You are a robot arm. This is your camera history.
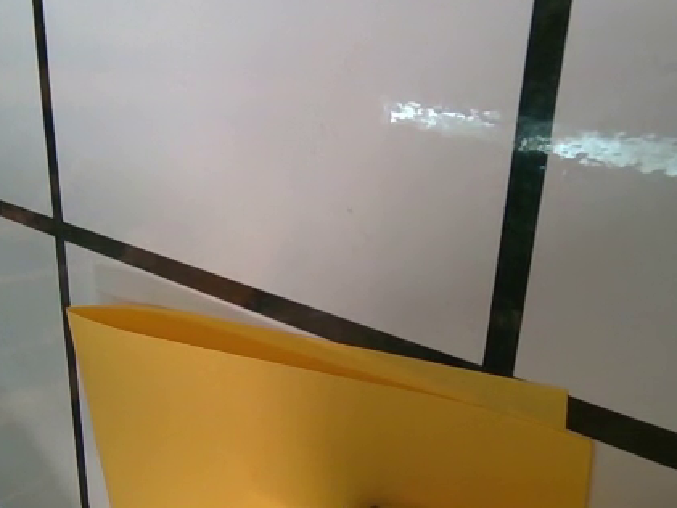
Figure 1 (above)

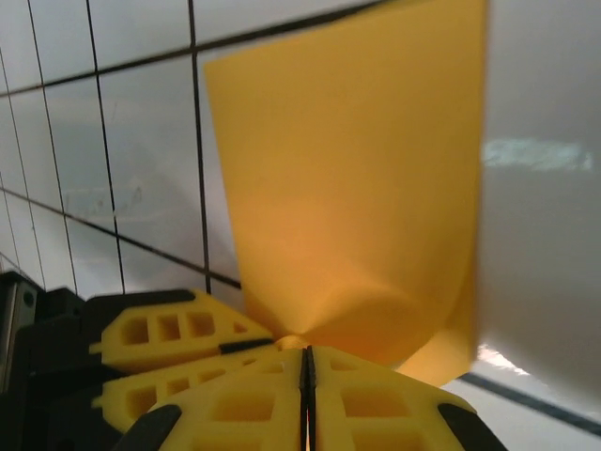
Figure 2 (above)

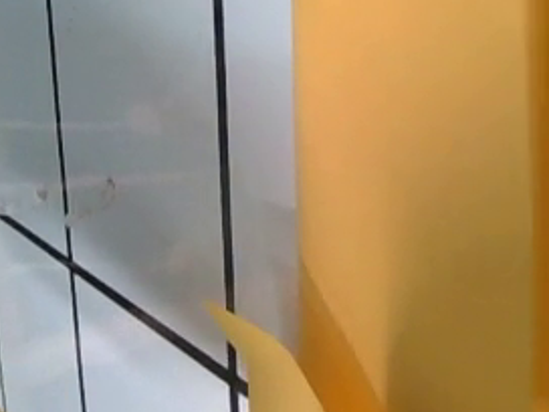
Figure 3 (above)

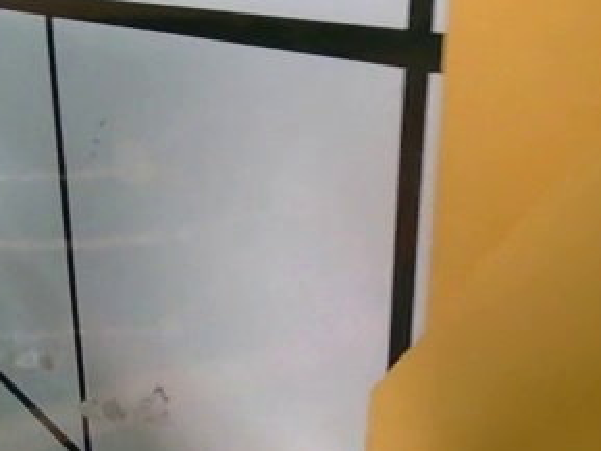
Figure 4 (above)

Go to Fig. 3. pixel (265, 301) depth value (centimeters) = 16.9
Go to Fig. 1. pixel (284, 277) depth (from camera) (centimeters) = 9.4
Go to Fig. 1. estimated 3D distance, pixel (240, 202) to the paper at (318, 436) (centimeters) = 3.7
